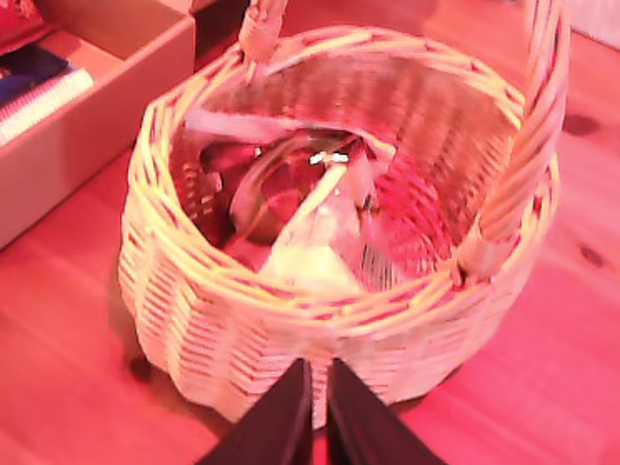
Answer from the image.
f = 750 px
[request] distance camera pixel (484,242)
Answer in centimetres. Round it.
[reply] 30
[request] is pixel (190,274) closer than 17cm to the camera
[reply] No.
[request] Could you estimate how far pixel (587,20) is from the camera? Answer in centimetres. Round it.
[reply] 67
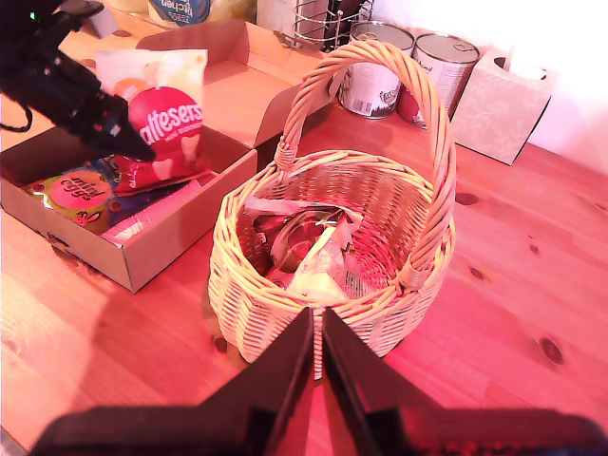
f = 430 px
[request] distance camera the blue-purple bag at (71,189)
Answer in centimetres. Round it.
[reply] 47
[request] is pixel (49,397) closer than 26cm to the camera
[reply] No.
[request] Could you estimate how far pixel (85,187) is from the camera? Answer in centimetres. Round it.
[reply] 48
